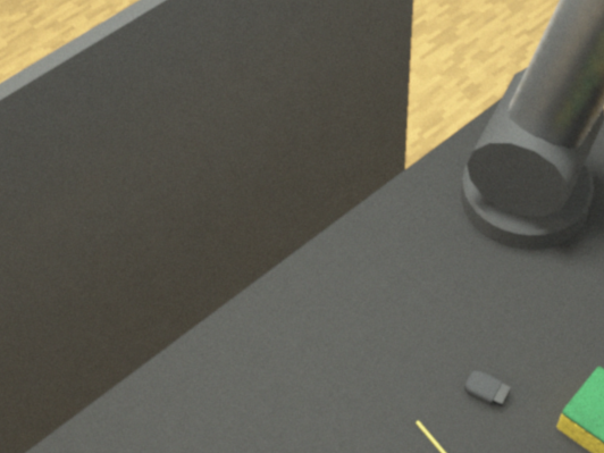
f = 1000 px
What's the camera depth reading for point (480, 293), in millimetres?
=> Approx. 1057 mm.
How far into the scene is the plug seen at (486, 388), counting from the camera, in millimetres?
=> Approx. 977 mm.
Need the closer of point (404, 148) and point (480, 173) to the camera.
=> Point (480, 173).
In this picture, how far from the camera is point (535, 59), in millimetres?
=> Approx. 937 mm.
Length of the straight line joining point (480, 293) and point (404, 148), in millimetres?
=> Approx. 612 mm.
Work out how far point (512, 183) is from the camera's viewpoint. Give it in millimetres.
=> Approx. 1020 mm.
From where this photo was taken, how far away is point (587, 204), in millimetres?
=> Approx. 1075 mm.
